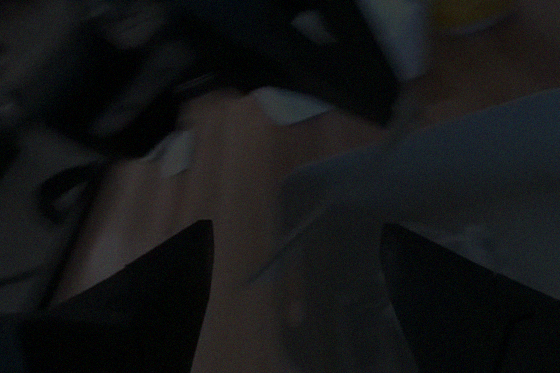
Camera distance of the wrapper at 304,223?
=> It's about 267 mm away.
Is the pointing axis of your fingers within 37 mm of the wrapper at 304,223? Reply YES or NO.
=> NO
